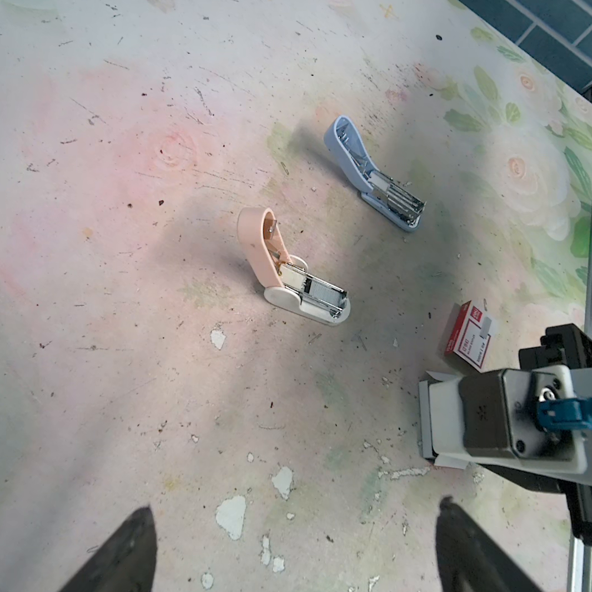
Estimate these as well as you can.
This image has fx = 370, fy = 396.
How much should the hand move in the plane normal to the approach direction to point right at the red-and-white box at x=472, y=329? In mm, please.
right: 149mm, then down: 66mm
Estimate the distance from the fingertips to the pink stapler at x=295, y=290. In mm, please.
180mm
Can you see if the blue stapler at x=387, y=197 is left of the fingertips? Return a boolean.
false
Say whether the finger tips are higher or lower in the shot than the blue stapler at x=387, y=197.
lower
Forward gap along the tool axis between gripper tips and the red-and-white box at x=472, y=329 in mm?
201mm
